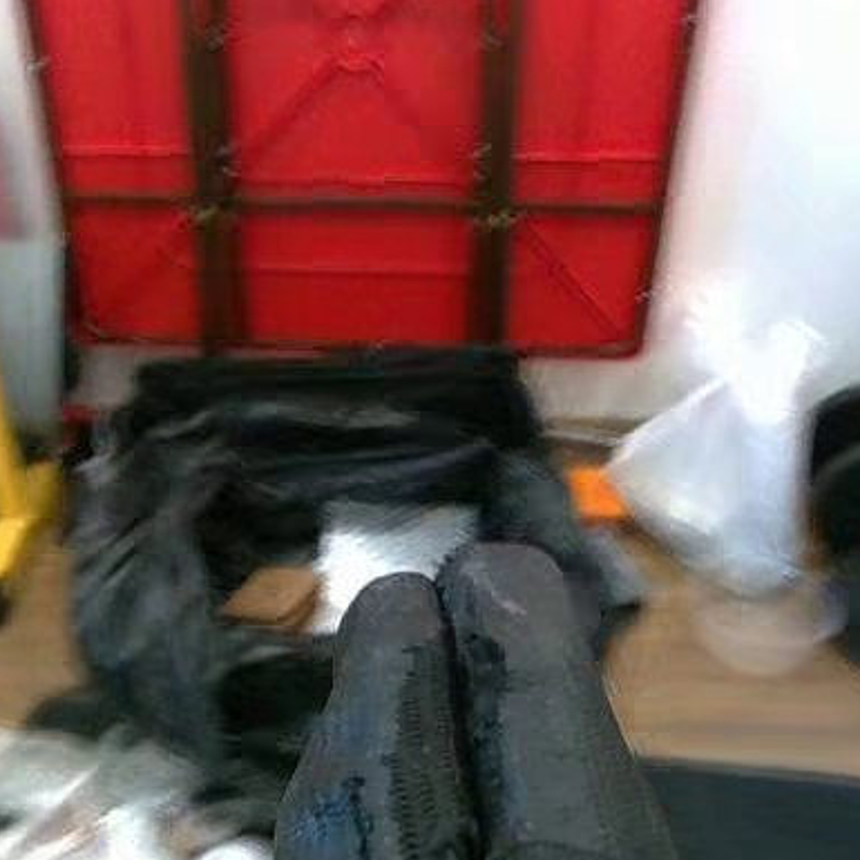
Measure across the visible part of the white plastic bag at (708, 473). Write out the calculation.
True span ≈ 35.3 cm
Endpoints: (700, 571), (721, 317)
Apparent span = sqrt((721 - 700)^2 + (571 - 317)^2) = 255 px
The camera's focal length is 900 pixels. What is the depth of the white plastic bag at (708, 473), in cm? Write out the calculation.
Distance = focal length * true span / apparent span = 900 * 35.3 / 255 = 124.6 cm
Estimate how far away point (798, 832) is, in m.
0.872
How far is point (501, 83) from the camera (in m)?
1.119
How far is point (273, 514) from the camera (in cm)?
101.3
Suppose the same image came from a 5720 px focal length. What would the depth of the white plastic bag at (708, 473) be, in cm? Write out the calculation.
Distance = focal length * true span / apparent span = 5720 * 35.3 / 255 = 791.8 cm
